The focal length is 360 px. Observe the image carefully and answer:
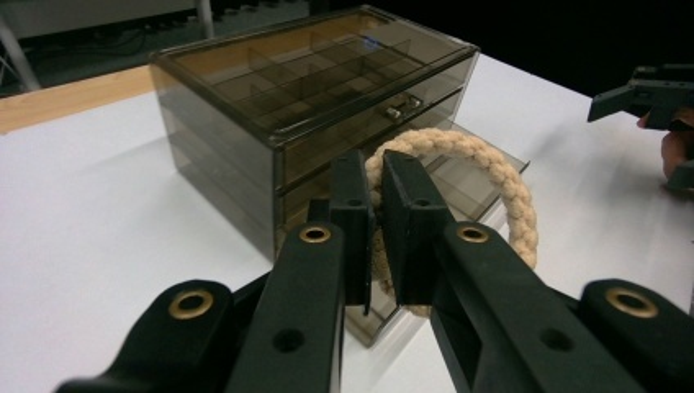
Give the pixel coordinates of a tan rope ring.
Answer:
(482, 176)

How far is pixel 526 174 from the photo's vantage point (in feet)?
1.210

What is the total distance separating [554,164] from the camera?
387 millimetres

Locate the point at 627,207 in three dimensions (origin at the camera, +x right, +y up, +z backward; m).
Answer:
(0.277, -0.010, -0.348)

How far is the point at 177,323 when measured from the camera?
0.053 m

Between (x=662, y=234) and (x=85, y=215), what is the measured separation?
0.490 m

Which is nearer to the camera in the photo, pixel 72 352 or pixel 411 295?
pixel 411 295

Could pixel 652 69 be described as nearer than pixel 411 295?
No

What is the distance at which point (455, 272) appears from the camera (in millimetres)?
66

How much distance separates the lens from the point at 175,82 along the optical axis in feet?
0.730

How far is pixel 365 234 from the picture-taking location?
8.1 cm

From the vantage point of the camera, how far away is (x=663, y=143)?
36.1cm

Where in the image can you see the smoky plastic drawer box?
(311,99)

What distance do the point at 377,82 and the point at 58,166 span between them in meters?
0.275

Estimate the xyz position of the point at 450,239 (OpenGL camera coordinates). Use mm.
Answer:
(21, -9, -71)

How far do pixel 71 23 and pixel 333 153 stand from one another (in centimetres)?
172.7

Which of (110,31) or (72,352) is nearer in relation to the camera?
(72,352)

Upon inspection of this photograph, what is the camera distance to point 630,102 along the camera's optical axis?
328mm

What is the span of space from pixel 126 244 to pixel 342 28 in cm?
27.6
